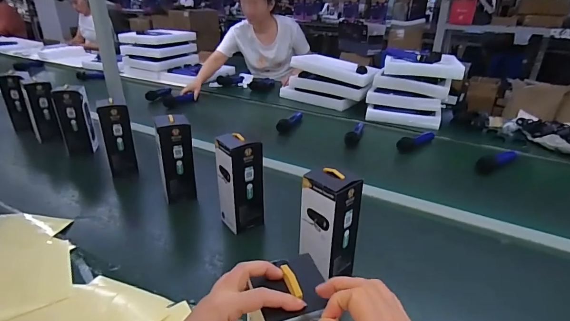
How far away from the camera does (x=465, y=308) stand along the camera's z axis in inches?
31.56

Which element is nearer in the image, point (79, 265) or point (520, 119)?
point (79, 265)

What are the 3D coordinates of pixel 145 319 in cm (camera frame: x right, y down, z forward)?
(-23.6, 26.9, 58.2)

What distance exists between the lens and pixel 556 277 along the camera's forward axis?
68.8cm

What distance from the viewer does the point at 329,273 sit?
1.953 feet

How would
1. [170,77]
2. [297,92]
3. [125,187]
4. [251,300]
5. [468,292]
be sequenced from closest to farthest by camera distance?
1. [251,300]
2. [468,292]
3. [125,187]
4. [297,92]
5. [170,77]

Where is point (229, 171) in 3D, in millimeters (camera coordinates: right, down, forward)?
(-114, 22, 700)

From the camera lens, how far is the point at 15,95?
1.226m

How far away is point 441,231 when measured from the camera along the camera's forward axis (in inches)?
33.13

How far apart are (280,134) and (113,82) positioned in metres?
0.654

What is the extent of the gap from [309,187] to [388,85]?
103.7cm

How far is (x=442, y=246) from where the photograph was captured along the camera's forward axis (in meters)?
0.843

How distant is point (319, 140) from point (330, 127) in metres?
0.101

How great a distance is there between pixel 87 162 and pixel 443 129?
52.86 inches

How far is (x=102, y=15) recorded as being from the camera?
123.4 cm

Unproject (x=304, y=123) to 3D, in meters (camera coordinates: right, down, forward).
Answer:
(0.079, -0.151, 1.408)

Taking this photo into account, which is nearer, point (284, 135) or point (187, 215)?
point (187, 215)

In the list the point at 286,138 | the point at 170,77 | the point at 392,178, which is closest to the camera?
the point at 392,178

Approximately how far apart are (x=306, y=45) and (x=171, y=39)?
850mm

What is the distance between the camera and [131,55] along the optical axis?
2113 millimetres

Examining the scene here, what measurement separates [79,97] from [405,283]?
110.0 cm

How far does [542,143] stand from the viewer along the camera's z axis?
119.6cm
